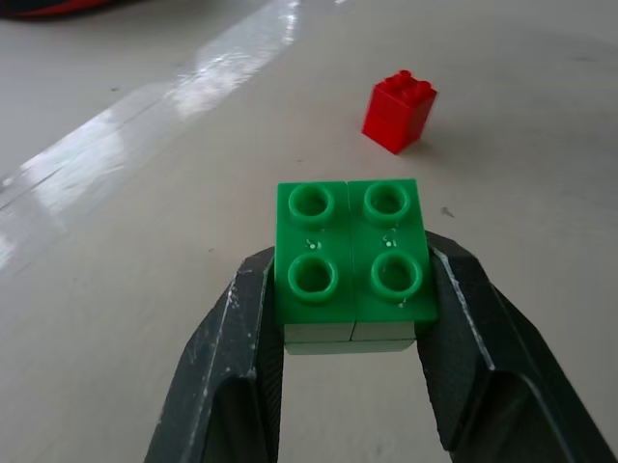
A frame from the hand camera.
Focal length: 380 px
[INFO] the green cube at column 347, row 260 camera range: 8.2 cm
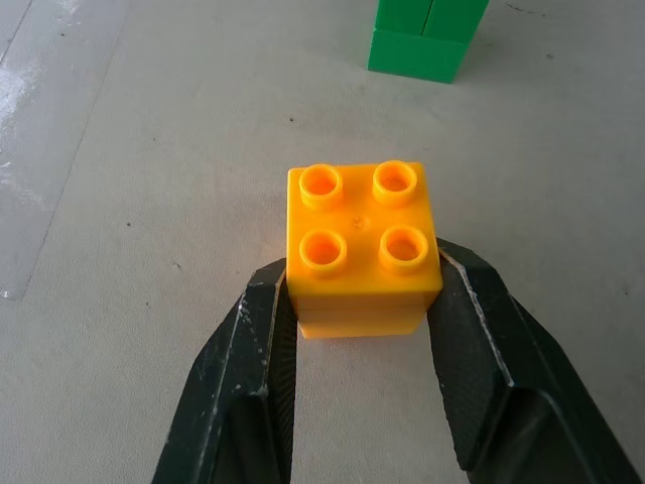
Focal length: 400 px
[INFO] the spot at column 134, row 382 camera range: 10.8 cm
